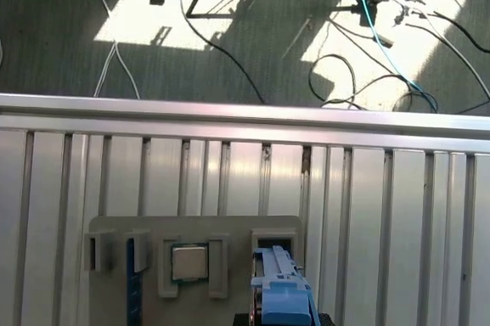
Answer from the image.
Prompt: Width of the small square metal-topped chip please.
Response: Looks like 3.1 cm.

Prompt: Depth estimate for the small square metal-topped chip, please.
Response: Roughly 31.2 cm from the viewpoint.

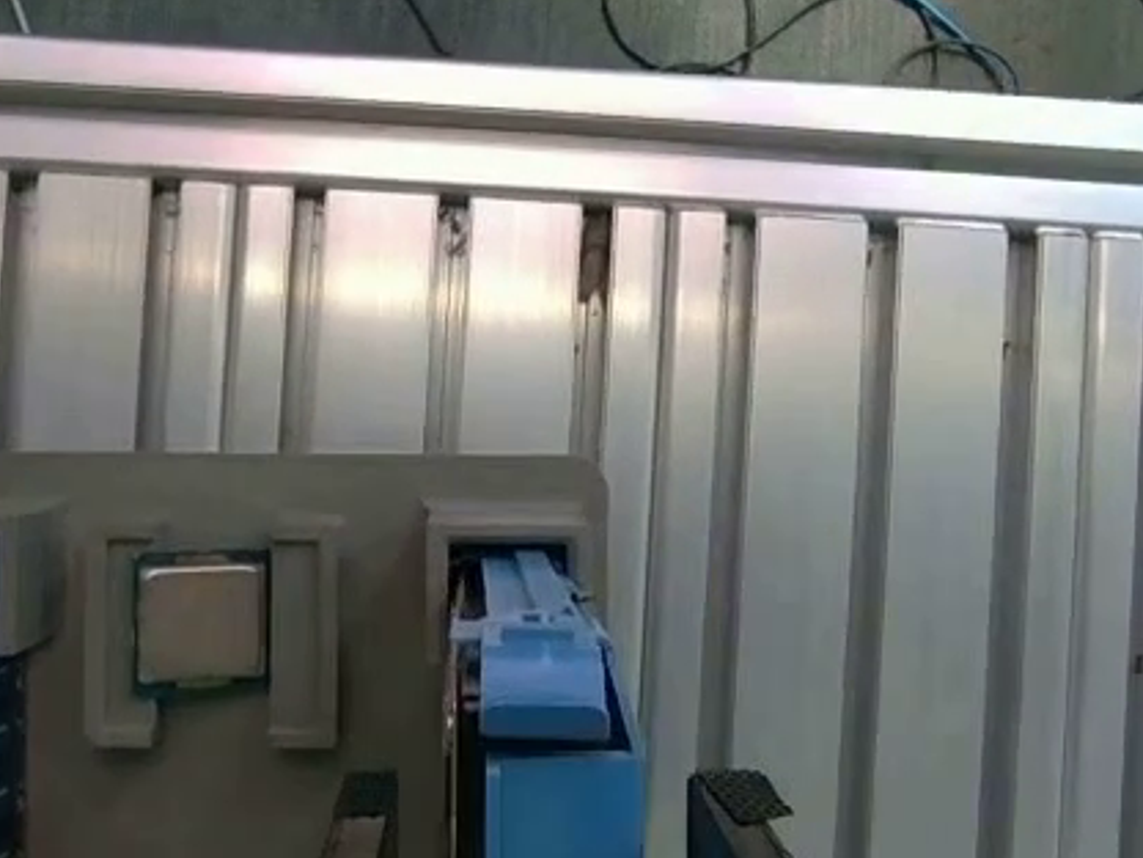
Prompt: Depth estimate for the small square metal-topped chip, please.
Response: Roughly 28.1 cm from the viewpoint.

